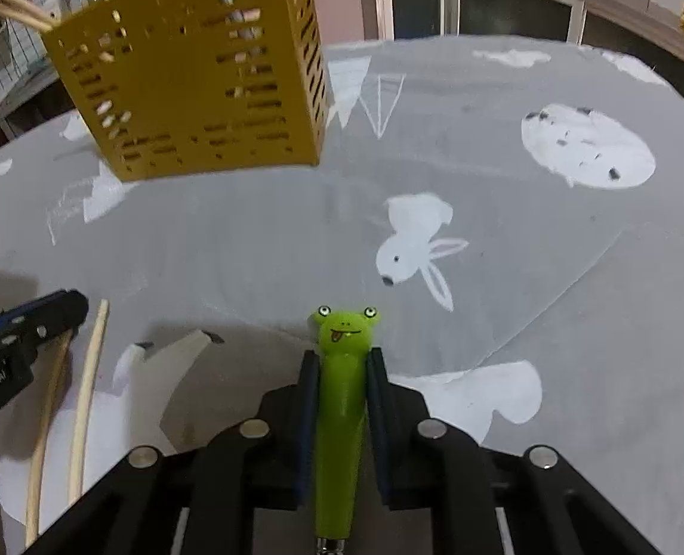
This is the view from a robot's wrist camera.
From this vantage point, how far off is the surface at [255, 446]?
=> around 69mm
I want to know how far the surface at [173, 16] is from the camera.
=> around 130mm
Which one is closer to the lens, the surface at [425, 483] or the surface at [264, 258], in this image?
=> the surface at [425, 483]
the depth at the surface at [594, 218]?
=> around 161mm
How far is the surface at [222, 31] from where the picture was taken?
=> around 140mm
